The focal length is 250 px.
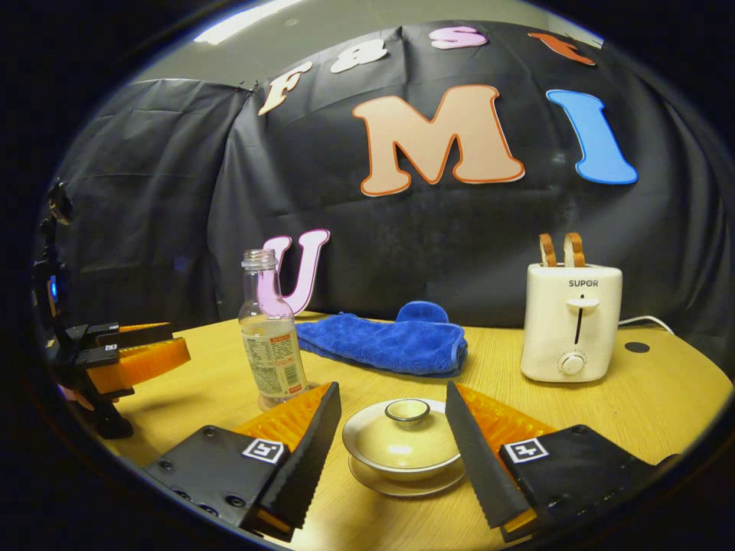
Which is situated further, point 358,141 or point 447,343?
point 358,141

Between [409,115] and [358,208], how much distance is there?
1.014 ft

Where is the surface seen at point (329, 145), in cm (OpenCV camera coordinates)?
(-12.4, -43.1, 62.5)

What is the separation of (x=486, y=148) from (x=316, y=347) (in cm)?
57.8

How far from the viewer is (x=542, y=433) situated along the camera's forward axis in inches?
2.45

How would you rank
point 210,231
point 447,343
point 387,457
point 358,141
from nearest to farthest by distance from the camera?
1. point 387,457
2. point 447,343
3. point 358,141
4. point 210,231

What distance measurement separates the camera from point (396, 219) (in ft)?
1.86

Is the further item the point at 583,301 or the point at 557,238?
the point at 557,238

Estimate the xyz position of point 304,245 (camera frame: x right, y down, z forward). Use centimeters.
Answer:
(-19.1, -10.2, 71.4)

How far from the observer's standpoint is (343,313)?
2.322ft

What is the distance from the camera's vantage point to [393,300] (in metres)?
0.62

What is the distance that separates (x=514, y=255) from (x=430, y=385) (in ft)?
1.16

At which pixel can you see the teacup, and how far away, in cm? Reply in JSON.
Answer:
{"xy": [402, 448], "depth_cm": 11.2}

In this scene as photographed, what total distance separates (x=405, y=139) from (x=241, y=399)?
661mm

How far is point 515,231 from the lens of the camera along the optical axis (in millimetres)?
436

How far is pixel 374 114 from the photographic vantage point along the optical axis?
0.53 meters

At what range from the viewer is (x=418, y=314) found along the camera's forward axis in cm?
48.2

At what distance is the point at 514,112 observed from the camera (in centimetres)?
36.2
